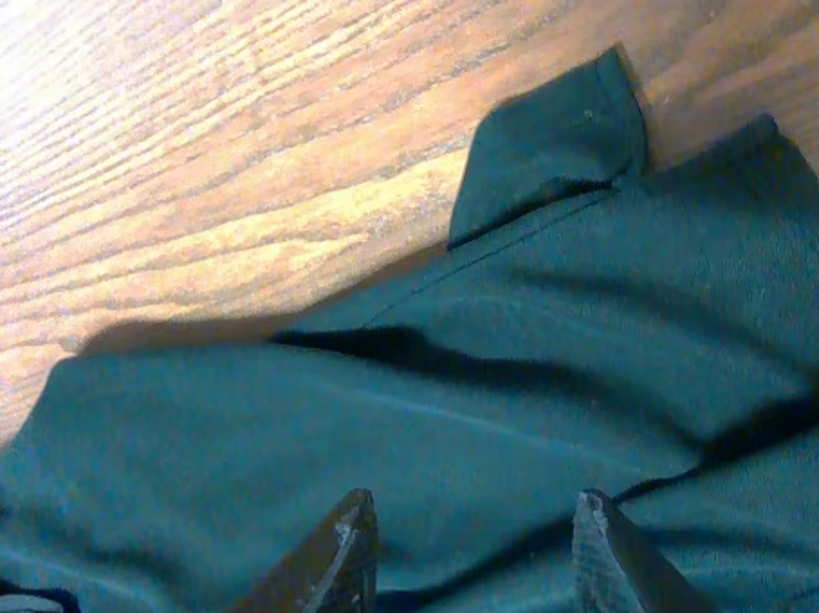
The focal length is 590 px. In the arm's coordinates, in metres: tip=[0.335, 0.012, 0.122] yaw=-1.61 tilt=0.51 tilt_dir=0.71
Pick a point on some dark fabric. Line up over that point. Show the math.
Dark fabric: at (652, 348)
Spot straight below the gripper: (602, 397)
Offset right in the image ≈ 0.016 m
Offset up in the image ≈ 0.019 m
Image right, in the arm's axes = (cos(yaw), sin(yaw)) = (cos(-1.61), sin(-1.61)) = (-0.039, -0.999)
Image up, in the arm's axes = (-sin(yaw), cos(yaw)) = (0.999, -0.039)
Move = offset right · image right + offset up · image up = 0.016 · (-0.039, -0.999) + 0.019 · (0.999, -0.039) = (0.018, -0.017) m
New position = tip + move = (0.335, 0.012) + (0.018, -0.017) = (0.353, -0.005) m
Length of the move = √(0.018² + (-0.017)²) = 0.025 m
Already lined up (within 0.02 m)? 0.025 ≥ 0.02, so no
